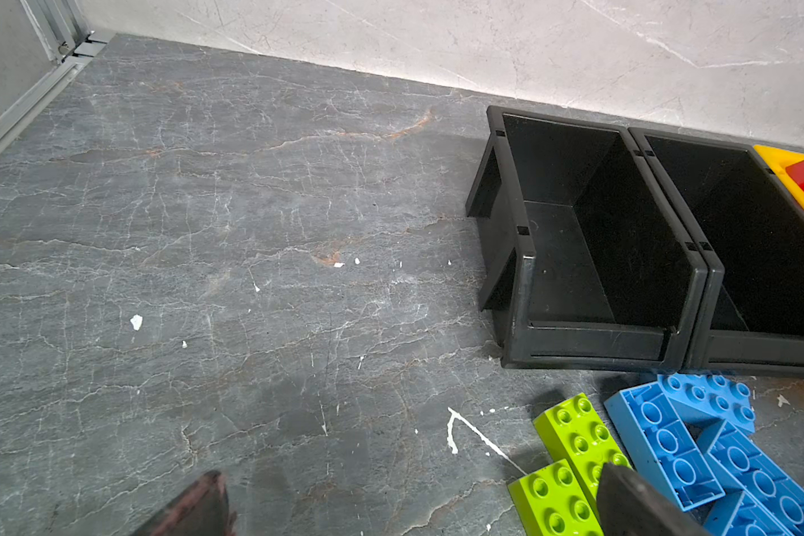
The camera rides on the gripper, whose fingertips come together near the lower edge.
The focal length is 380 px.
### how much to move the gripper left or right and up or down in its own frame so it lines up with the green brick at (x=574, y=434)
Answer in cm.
right by 9.4 cm, then down by 8.6 cm

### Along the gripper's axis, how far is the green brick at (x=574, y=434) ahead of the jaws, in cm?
10.0 cm

